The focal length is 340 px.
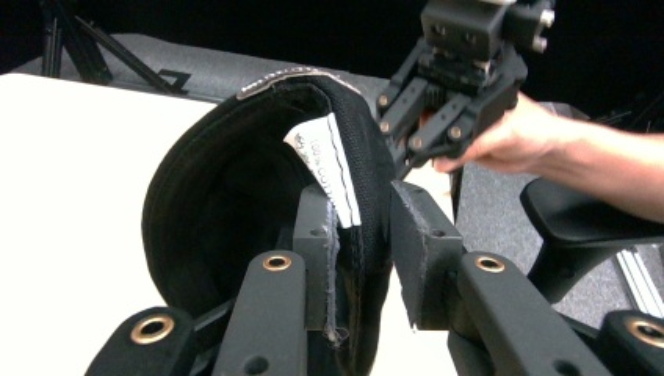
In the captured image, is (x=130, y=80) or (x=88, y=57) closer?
(x=88, y=57)

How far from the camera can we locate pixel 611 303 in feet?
3.715

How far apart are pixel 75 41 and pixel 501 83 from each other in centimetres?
160.0

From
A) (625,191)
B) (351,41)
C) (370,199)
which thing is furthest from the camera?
(351,41)

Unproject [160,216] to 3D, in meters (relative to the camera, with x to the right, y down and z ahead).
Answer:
(-0.068, 0.011, 0.134)

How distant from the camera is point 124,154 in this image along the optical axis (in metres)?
0.382

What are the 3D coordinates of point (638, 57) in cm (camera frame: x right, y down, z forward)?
(119.6, -51.3, 132.1)

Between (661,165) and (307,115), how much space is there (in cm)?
36.2

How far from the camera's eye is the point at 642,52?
130.6 centimetres

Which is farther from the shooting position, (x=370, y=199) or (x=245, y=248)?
(x=245, y=248)

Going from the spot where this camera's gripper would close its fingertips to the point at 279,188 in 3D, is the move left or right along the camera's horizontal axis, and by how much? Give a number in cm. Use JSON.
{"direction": "left", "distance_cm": 3.4}

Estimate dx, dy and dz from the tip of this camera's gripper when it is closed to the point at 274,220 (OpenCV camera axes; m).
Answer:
(-0.037, 0.008, 0.050)

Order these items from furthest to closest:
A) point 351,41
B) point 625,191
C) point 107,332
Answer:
point 351,41 > point 625,191 > point 107,332

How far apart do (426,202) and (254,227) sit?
0.098 metres

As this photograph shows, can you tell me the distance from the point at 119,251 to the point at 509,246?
48.81 inches

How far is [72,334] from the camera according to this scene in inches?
10.40

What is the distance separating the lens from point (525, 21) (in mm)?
192

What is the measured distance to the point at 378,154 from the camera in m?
0.110

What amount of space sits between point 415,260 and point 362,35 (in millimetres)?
1594

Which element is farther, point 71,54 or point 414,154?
point 71,54

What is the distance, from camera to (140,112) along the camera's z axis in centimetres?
43.1

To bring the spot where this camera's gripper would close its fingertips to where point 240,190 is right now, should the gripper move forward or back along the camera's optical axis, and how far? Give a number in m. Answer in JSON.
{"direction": "forward", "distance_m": 0.045}

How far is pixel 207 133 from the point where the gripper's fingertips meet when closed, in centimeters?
6.0

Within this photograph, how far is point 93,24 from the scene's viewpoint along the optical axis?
4.211 feet

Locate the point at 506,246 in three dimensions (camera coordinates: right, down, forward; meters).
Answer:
(0.626, 0.210, 1.215)

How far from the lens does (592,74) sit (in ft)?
4.598

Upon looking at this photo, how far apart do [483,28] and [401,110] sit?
2.51 inches
